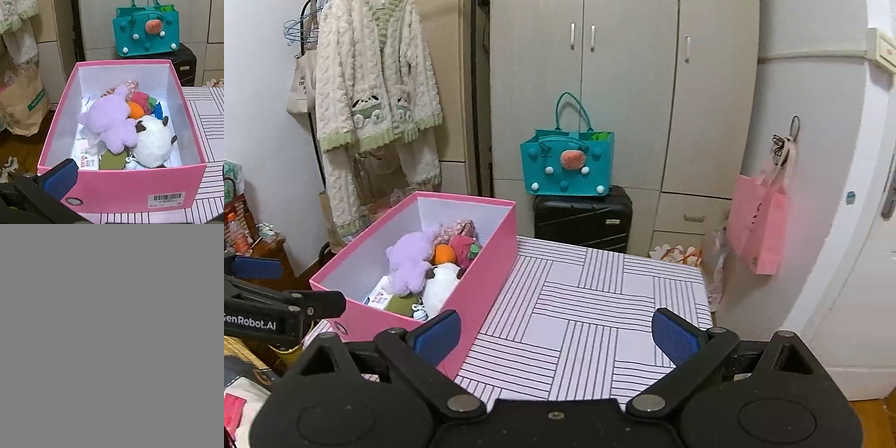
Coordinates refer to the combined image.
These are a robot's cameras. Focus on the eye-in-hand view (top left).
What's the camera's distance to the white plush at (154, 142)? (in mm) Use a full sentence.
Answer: From where the picture was taken, the white plush at (154, 142) is about 353 mm away.
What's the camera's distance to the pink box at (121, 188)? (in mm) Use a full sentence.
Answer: From where the picture was taken, the pink box at (121, 188) is about 273 mm away.
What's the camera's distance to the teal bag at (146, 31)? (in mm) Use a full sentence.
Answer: From where the picture was taken, the teal bag at (146, 31) is about 950 mm away.
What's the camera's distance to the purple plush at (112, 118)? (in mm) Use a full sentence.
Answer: From where the picture was taken, the purple plush at (112, 118) is about 369 mm away.
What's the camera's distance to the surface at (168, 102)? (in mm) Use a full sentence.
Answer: From where the picture was taken, the surface at (168, 102) is about 503 mm away.
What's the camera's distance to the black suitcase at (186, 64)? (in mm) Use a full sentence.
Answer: From where the picture was taken, the black suitcase at (186, 64) is about 1056 mm away.
